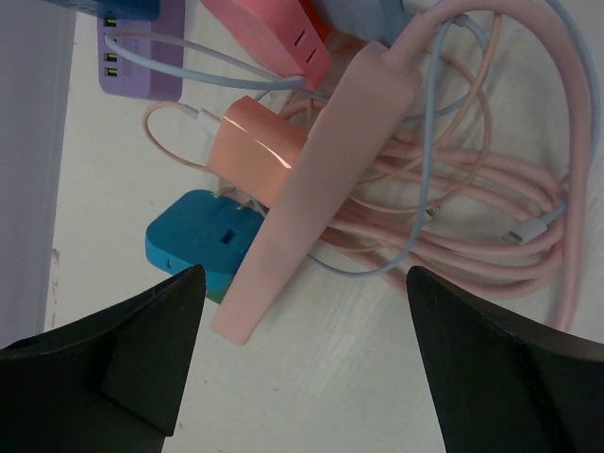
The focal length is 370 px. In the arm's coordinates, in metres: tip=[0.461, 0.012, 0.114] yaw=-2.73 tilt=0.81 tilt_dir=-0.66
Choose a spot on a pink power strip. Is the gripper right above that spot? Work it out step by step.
Pink power strip: pixel (276, 32)
Spot straight below the gripper: (370, 238)
Gap right in the picture ≈ -0.020 m
Gap up in the picture ≈ 0.097 m
Picture right, in the arm's axes = (cos(yaw), sin(yaw)) = (cos(-2.73), sin(-2.73)) = (-0.916, -0.400)
Picture up, in the arm's axes = (-sin(yaw), cos(yaw)) = (0.400, -0.916)
Move = gap right × picture right + gap up × picture up = -0.020 × (-0.916, -0.400) + 0.097 × (0.400, -0.916) = (0.057, -0.081) m
Target = tip + move = (0.461, 0.012) + (0.057, -0.081) = (0.518, -0.069) m
Length of the move = √(0.057² + (-0.081)²) = 0.099 m
Lined up (within 0.02 m)? 0.099 ≥ 0.02, so no
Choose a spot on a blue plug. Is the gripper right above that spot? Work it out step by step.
Blue plug: pixel (206, 230)
Spot straight below the gripper: (370, 238)
Gap right in the picture ≈ -0.087 m
Gap up in the picture ≈ 0.005 m
Picture right, in the arm's axes = (cos(yaw), sin(yaw)) = (cos(-2.73), sin(-2.73)) = (-0.916, -0.400)
Picture up, in the arm's axes = (-sin(yaw), cos(yaw)) = (0.400, -0.916)
Move = gap right × picture right + gap up × picture up = -0.087 × (-0.916, -0.400) + 0.005 × (0.400, -0.916) = (0.082, 0.030) m
Target = tip + move = (0.461, 0.012) + (0.082, 0.030) = (0.543, 0.042) m
Length of the move = √(0.082² + 0.030²) = 0.087 m
Lined up (within 0.02 m)? 0.087 ≥ 0.02, so no
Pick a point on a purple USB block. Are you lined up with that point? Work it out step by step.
Purple USB block: pixel (123, 77)
Spot straight below the gripper: (370, 238)
Gap right in the picture ≈ -0.173 m
Gap up in the picture ≈ 0.103 m
Picture right, in the arm's axes = (cos(yaw), sin(yaw)) = (cos(-2.73), sin(-2.73)) = (-0.916, -0.400)
Picture up, in the arm's axes = (-sin(yaw), cos(yaw)) = (0.400, -0.916)
Move = gap right × picture right + gap up × picture up = -0.173 × (-0.916, -0.400) + 0.103 × (0.400, -0.916) = (0.200, -0.025) m
Target = tip + move = (0.461, 0.012) + (0.200, -0.025) = (0.661, -0.013) m
Length of the move = √(0.200² + (-0.025)²) = 0.202 m
Lined up (within 0.02 m)? 0.202 ≥ 0.02, so no
